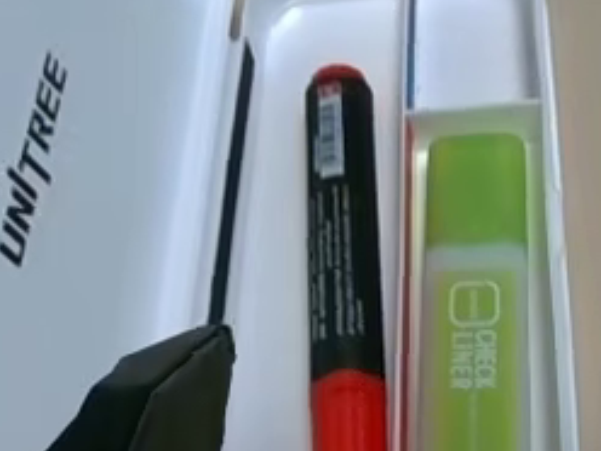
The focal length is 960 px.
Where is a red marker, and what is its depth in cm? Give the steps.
Pixel: (340, 103)
Edge pixels: (310, 297), (378, 296)
Size in the image = sqrt((378 - 310)^2 + (297 - 296)^2) = 68 px
Actual size: about 1.6 cm
Depth = focal length * actual size / size in the image = 960 * 1.6 / 68 = 22.6 cm
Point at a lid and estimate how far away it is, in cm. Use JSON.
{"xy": [6, 212], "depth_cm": 18.8}
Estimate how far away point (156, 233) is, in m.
0.228
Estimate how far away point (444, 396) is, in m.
0.208
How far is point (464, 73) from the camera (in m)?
0.265
